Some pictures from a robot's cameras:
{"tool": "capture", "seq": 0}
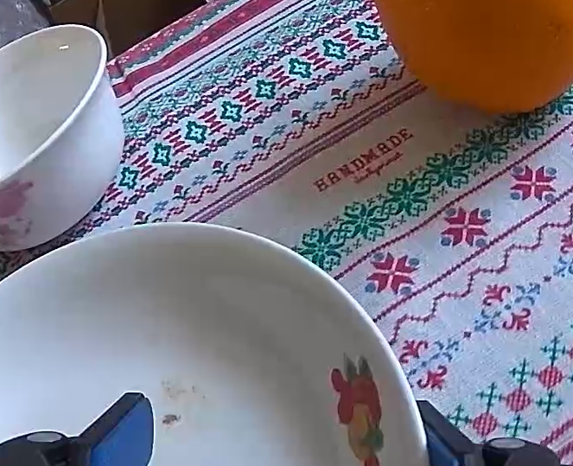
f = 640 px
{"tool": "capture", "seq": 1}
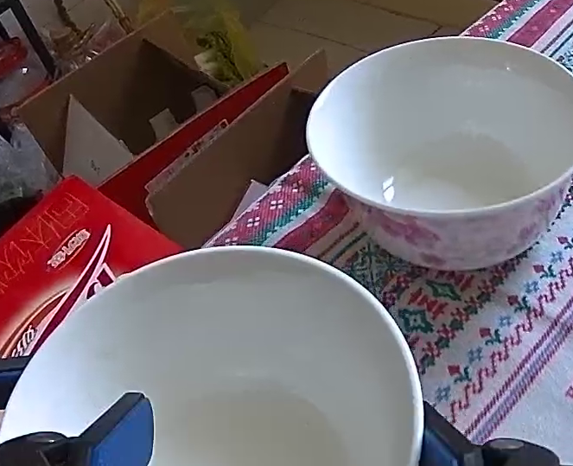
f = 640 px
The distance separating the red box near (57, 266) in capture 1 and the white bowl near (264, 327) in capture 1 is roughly 0.424 meters.
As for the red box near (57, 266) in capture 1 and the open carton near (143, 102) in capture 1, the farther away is the open carton.
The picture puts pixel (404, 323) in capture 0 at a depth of 0.190 meters.
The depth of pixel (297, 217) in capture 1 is 0.301 meters.
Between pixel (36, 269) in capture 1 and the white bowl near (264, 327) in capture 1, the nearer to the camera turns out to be the white bowl near (264, 327) in capture 1.
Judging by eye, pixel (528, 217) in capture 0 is 0.197 meters from the camera.
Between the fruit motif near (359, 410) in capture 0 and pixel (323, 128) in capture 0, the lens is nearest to the fruit motif near (359, 410) in capture 0.
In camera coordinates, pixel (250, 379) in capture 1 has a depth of 0.172 meters.
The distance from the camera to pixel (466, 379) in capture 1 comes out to 0.224 meters.
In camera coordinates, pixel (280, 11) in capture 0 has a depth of 0.319 meters.
